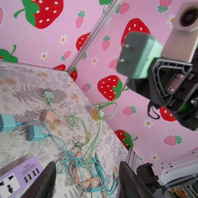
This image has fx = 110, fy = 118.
gripper advance to level with the plug at x=136, y=56 = 6 cm.
the plug at x=136, y=56 left/right of gripper = Right.
